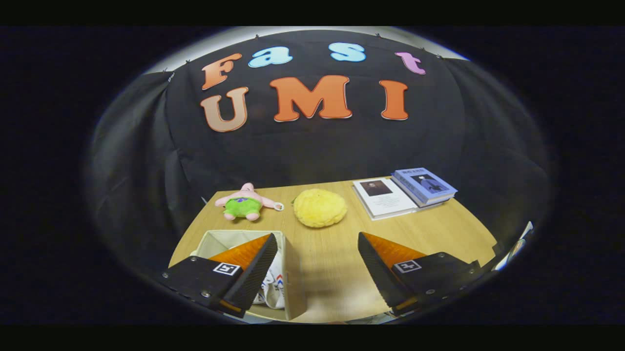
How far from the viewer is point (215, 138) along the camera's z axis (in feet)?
2.370

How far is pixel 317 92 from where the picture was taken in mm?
641

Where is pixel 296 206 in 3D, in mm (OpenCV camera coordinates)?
(-71, 91, 507)

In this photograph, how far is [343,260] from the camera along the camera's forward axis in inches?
14.74

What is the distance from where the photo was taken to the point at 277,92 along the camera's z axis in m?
0.630

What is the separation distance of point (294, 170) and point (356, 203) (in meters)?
0.398

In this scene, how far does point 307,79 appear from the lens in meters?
0.602

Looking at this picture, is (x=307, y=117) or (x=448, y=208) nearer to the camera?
(x=448, y=208)

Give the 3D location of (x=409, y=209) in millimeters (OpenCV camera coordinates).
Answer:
(337, 117, 517)

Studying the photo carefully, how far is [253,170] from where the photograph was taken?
84.3 cm

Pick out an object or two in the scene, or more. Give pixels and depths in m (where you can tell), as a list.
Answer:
- tabletop [332, 253]: 0.401 m
- yellow sponge [320, 207]: 0.461 m
- pink plush toy [245, 202]: 0.520 m
- open storage box [293, 273]
- shoe [274, 287]

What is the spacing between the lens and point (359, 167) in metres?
0.859

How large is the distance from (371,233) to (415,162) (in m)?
0.667

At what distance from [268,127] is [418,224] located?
809 mm

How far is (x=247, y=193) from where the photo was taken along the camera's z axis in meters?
0.572
